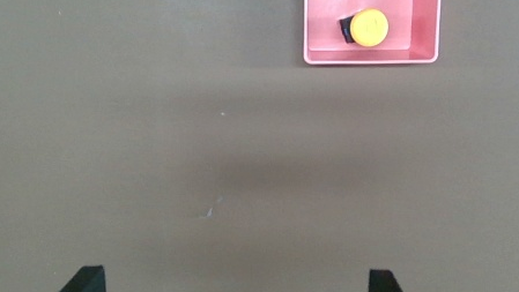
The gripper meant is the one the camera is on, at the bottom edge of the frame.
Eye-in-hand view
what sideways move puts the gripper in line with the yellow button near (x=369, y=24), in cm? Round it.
Around 11 cm to the right.
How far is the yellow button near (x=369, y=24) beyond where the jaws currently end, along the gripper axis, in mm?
311 mm or so.
